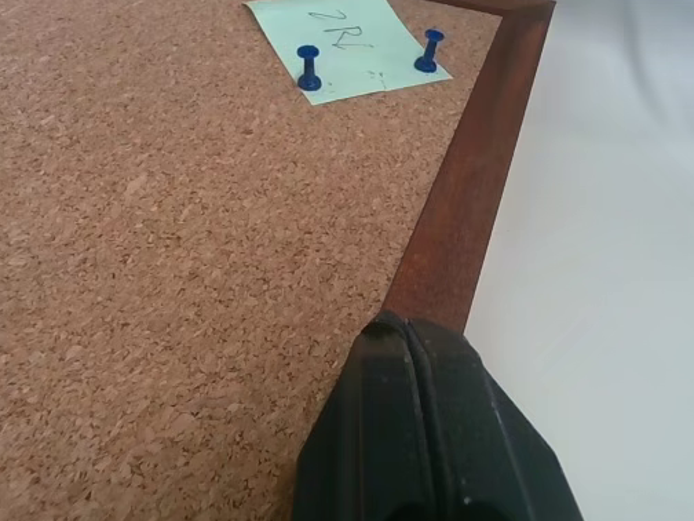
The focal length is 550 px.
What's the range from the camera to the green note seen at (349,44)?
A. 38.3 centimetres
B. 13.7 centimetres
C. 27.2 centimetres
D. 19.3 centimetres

D

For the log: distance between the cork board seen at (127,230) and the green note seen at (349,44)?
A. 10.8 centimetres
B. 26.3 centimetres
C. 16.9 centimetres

A

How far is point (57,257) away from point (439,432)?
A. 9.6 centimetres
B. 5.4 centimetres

A

